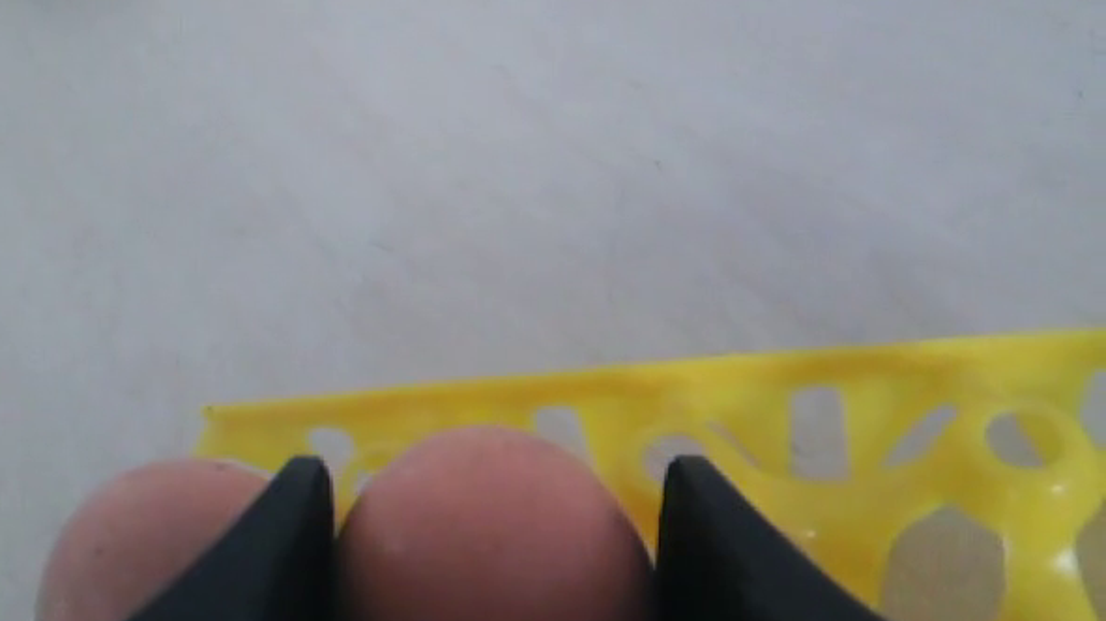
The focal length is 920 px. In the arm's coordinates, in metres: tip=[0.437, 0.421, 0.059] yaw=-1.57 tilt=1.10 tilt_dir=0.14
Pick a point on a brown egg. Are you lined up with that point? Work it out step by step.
Brown egg: at (491, 597)
Going straight down, the gripper lands at: (500, 521)
Offset right in the image ≈ 0.003 m
Offset up in the image ≈ -0.018 m
Image right, in the arm's axes = (cos(yaw), sin(yaw)) = (cos(-1.57), sin(-1.57)) = (0.001, -1.000)
Image up, in the arm's axes = (-sin(yaw), cos(yaw)) = (1.000, 0.001)
Move = offset right · image right + offset up · image up = 0.003 · (0.001, -1.000) + (-0.018) · (1.000, 0.001) = (-0.018, -0.003) m
Goal = tip + move = (0.437, 0.421) + (-0.018, -0.003) = (0.419, 0.418) m
Distance to move = √((-0.018)² + (-0.003)²) = 0.018 m
Lined up (within 0.02 m)? 0.018 < 0.02, so yes
